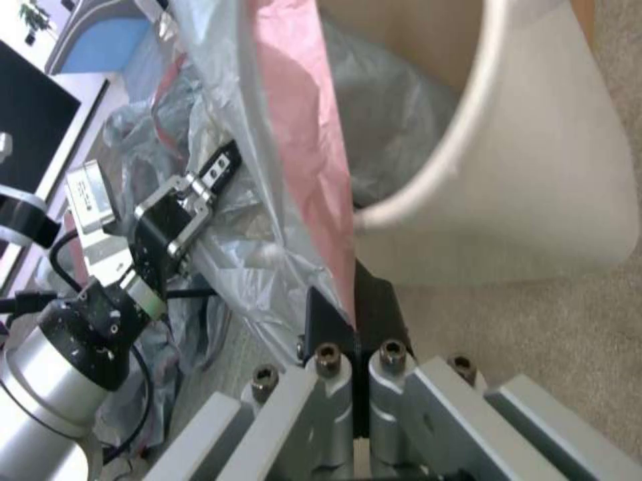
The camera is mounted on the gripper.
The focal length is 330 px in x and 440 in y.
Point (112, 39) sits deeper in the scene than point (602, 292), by 4.24 metres.
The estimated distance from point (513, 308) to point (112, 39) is 5.81 metres.
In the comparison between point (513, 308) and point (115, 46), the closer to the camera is point (513, 308).
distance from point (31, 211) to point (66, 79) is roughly 3.90 metres
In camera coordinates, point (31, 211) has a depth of 1.98 metres.
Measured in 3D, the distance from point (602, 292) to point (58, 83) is 6.38 metres.
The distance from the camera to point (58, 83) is 4.80 metres.
